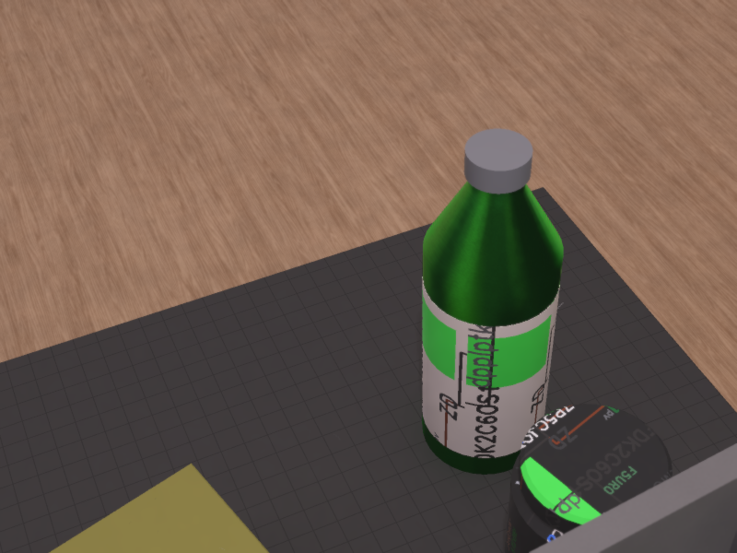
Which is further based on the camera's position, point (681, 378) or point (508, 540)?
point (681, 378)

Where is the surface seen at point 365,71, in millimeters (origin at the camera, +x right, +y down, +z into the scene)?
(-7, -434, 2484)

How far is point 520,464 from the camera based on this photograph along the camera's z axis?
0.51 metres

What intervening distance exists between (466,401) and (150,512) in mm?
165

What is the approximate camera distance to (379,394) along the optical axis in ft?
2.22

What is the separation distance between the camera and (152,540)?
0.54 m

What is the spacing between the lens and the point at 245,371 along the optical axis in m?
0.69

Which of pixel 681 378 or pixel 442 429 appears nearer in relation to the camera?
pixel 442 429

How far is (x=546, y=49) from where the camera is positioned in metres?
2.52

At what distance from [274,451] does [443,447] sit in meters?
0.10

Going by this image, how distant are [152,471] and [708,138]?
1861mm

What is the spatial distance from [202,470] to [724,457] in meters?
0.34

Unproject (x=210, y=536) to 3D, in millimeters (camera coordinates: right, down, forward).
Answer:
(-72, 119, 538)

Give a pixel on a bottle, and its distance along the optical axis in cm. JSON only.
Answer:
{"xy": [488, 310], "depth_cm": 54.4}

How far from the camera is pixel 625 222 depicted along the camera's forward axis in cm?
212.4

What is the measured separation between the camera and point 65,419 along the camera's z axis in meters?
0.67

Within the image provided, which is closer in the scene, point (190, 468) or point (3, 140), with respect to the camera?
point (190, 468)

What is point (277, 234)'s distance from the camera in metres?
2.13
